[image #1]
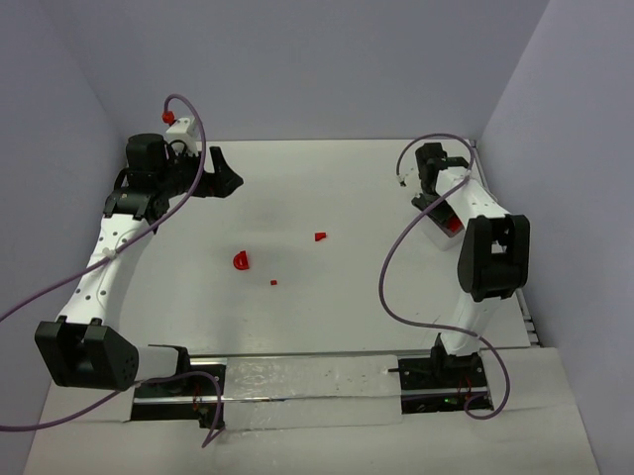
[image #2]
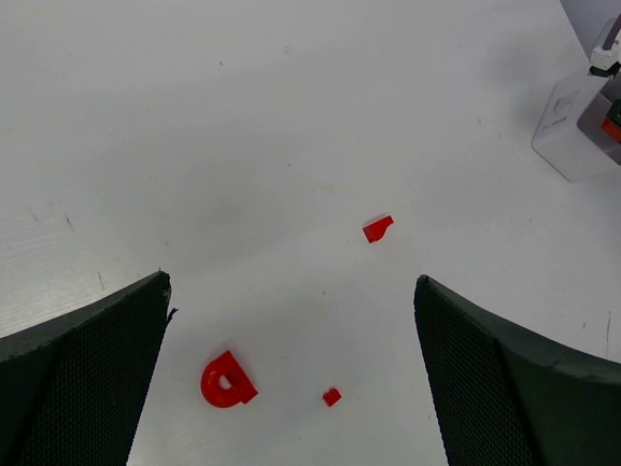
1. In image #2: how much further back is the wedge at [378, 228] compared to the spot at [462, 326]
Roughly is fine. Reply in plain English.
The gap is 14 inches.
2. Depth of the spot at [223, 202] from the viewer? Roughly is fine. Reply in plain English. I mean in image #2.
Estimated at 17 inches.
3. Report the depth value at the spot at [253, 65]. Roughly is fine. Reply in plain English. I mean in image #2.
Close to 18 inches.
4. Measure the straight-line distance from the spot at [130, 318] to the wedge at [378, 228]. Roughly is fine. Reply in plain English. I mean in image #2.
15 inches
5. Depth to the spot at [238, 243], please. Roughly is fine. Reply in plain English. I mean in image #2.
That's 16 inches.
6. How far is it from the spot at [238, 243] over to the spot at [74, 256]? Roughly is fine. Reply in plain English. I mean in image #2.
Around 6 inches, point to point.
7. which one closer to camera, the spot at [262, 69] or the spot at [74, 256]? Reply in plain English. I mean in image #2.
The spot at [74, 256] is the nearer one.
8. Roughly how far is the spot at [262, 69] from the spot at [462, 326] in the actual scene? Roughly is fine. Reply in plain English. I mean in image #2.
It's about 17 inches.
